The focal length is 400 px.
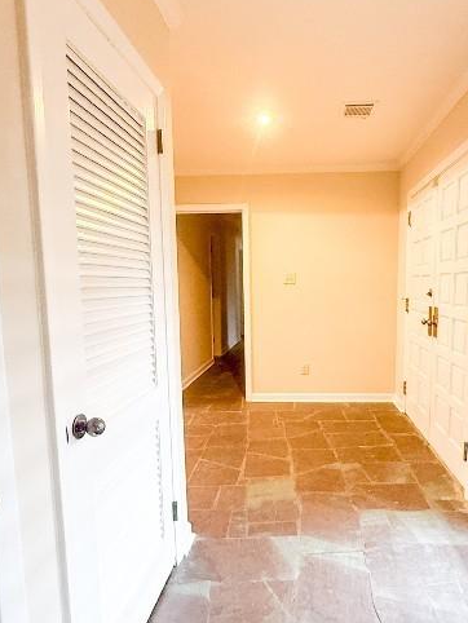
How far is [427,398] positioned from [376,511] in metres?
1.23

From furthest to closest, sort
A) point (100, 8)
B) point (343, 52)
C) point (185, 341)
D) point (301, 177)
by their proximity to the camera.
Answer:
point (185, 341) → point (301, 177) → point (343, 52) → point (100, 8)

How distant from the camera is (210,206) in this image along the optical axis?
4.16 metres

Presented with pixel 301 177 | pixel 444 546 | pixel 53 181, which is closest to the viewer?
pixel 53 181

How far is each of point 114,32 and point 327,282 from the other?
308 centimetres

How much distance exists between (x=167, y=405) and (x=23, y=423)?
2.93 feet

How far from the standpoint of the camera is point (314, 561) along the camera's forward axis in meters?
1.73

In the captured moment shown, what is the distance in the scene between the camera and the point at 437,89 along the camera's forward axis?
94.3 inches

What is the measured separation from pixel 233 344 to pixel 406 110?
5752 millimetres

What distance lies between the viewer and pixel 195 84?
2441 millimetres

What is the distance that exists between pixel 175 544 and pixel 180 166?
3.32 m

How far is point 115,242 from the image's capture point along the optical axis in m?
1.33

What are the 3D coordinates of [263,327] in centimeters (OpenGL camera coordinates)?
(34, -18, -418)

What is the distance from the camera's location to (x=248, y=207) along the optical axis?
411 cm

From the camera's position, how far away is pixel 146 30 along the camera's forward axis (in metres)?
1.62

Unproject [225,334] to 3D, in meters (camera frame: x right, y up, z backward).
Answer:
(-0.10, -0.43, -7.15)

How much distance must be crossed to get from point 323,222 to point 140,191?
2.80 metres

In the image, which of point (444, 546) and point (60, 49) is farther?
point (444, 546)

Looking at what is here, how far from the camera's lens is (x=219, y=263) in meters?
6.83

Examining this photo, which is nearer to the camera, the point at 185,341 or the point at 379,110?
the point at 379,110

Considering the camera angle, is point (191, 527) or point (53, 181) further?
point (191, 527)

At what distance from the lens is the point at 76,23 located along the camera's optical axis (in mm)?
1127

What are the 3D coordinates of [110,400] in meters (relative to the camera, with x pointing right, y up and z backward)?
(-0.37, -0.28, -1.26)
